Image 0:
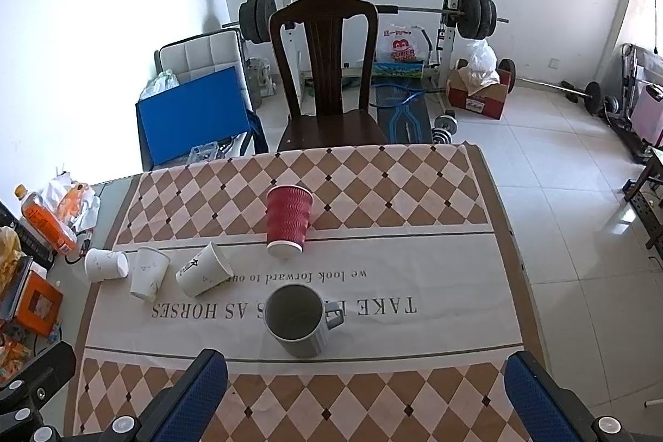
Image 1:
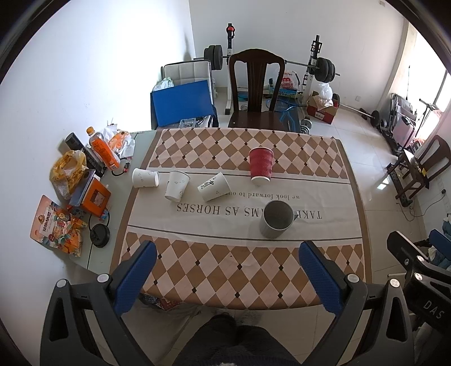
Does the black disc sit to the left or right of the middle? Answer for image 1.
right
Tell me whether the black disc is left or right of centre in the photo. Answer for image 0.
right
